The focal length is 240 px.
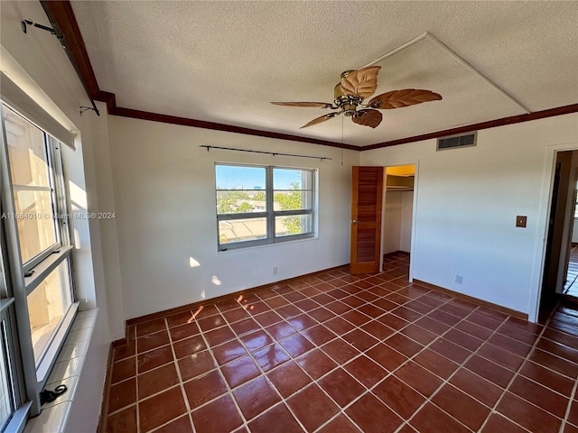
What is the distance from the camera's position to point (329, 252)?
14.1 feet

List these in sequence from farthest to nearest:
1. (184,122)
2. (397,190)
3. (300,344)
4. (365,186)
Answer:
(397,190)
(365,186)
(184,122)
(300,344)

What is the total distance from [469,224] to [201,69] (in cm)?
353

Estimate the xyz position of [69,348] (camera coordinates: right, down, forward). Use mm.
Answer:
(-1203, 726, 1313)

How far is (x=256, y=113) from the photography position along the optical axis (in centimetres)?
260

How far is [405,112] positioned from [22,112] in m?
2.93

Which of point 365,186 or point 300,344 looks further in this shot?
point 365,186

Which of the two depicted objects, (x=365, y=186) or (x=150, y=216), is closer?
(x=150, y=216)

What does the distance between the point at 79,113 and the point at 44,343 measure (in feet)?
4.82

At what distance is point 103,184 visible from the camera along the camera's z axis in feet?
7.08

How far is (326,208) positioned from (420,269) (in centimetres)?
175

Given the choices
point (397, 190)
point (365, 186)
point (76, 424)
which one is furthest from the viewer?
point (397, 190)

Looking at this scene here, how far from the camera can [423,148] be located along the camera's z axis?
3.59 m

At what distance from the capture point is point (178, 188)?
110 inches

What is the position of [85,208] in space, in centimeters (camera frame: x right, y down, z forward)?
(-147, -6, 173)

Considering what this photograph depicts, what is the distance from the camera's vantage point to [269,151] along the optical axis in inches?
136

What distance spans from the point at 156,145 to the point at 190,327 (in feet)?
6.64

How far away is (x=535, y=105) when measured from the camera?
2377mm

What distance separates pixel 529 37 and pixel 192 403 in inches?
122

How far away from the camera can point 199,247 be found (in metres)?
2.98

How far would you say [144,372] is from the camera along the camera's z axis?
196 centimetres

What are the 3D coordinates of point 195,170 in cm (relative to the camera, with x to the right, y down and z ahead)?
(-113, -55, 288)
